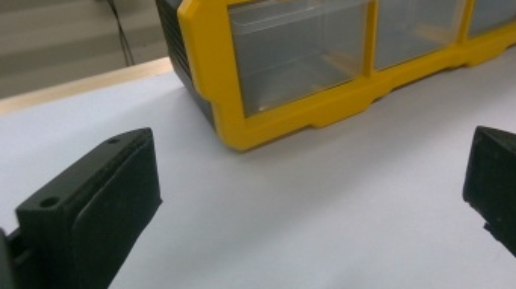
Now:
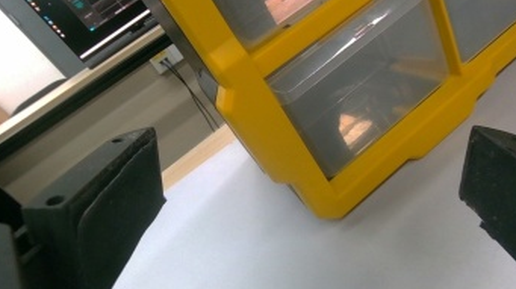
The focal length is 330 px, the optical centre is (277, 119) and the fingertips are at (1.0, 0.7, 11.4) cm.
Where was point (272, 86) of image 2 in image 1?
[230, 15]
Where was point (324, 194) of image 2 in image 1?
[237, 124]
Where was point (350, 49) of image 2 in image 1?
[299, 14]
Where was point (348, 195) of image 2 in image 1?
[255, 134]
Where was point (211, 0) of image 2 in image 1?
out of view
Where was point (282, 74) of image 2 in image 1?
[241, 10]
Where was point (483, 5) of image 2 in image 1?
[403, 39]
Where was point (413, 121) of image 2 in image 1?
[322, 98]
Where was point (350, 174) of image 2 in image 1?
[262, 118]
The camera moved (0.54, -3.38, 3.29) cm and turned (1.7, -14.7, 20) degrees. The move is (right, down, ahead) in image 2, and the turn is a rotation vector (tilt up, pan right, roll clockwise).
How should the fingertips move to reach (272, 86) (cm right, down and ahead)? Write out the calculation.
In image 1: (230, 15)
Lens distortion: small
With the camera's turn undone = (230, 15) rotated by (-1.7, 14.7, -20) degrees = (283, 34)
Parallax in y = 34 - 86 = -52 px
Pixels from centre = 34 - 119 = -85 px
Depth = (focal length * move down - pixels from centre * move ahead) / parallax = (330 * (-3.38) - (-85) * 3.29) / (-52) = (-1115.4 - (-279.65)) / (-52) = -835.75 / (-52) = 16.1 cm
Right of the camera = (x - centre x) * depth / focal length = (272 - 277) * 16.1 / 330 = -0.2 cm
Down from the camera = (y - centre y) * depth / focal length = (86 - 119) * 16.1 / 330 = -1.6 cm
Offset = (right, down, depth) - fingertips = (-0.2, -1.6, 16.1) - (1.0, 0.7, 11.4) = (-1.2, -2.3, 4.7) cm
Is that point where the fingertips would close? no
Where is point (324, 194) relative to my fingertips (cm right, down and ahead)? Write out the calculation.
In image 1: (237, 124)
Lens distortion: small
With the camera's turn undone = (237, 124) rotated by (-1.7, 14.7, -20) degrees = (326, 132)
Parallax in y = 132 - 194 = -62 px
Pixels from centre = 132 - 119 = 13 px
Depth = (focal length * move down - pixels from centre * move ahead) / parallax = (330 * (-3.38) - 13 * 3.29) / (-62) = (-1115.4 - 42.77) / (-62) = -1158.17 / (-62) = 18.7 cm
Right of the camera = (x - centre x) * depth / focal length = (324 - 277) * 18.7 / 330 = 2.7 cm
Down from the camera = (y - centre y) * depth / focal length = (194 - 119) * 18.7 / 330 = 4.2 cm
Offset = (right, down, depth) - fingertips = (2.7, 4.2, 18.7) - (1.0, 0.7, 11.4) = (1.7, 3.5, 7.3) cm
Is that point where the fingertips would close? no
